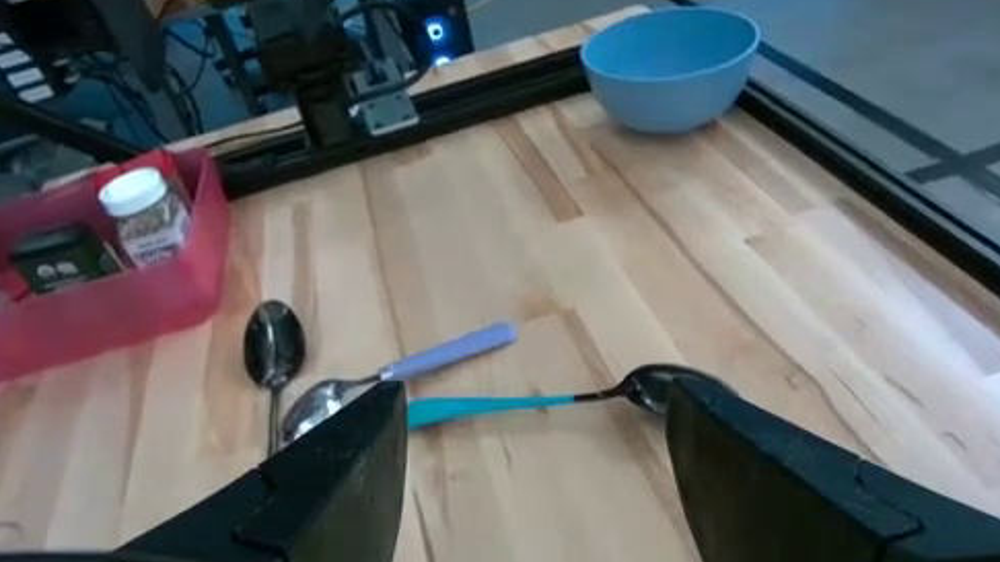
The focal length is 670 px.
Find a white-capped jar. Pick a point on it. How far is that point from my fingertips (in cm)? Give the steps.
Where the fingertips would meet: pixel (553, 417), depth: about 10.9 cm
White-capped jar: pixel (138, 215), depth: about 48.2 cm
Ahead = object depth - fingertip depth = 48.2 - 10.9 = 37.3 cm
Right of the fingertips: about -26.3 cm
Down from the fingertips: about -8.2 cm
Distance = sqrt(ahead^2 + right^2 + down^2) = sqrt(37.3^2 + (-26.3)^2 + (-8.2)^2) = 46.4 cm
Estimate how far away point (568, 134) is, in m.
0.64
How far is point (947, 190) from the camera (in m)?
1.78
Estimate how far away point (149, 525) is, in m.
0.39
